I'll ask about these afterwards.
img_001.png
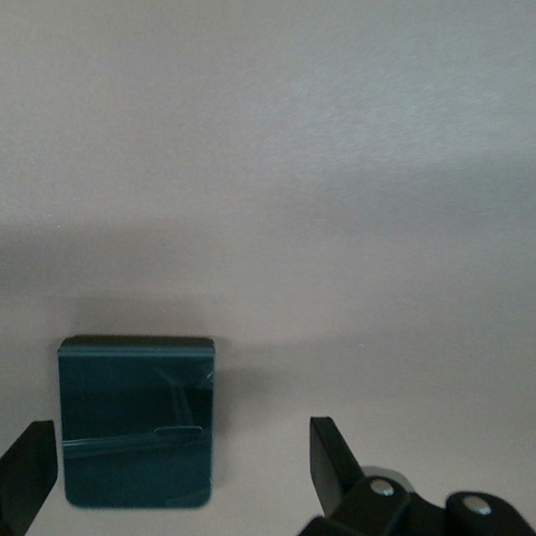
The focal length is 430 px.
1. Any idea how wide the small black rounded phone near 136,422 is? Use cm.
6.8 cm.
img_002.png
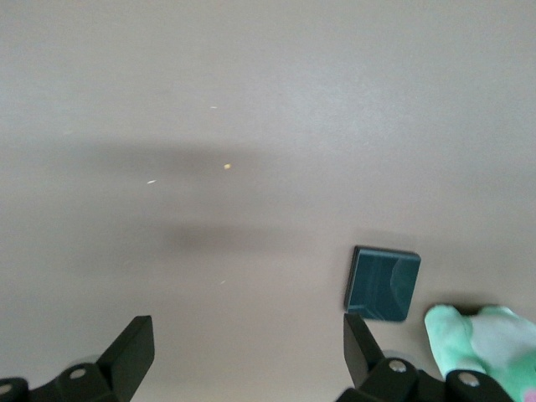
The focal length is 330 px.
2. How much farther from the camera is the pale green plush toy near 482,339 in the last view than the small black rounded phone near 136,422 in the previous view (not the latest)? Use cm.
11.2 cm.
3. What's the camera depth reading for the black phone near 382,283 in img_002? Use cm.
36.5 cm.
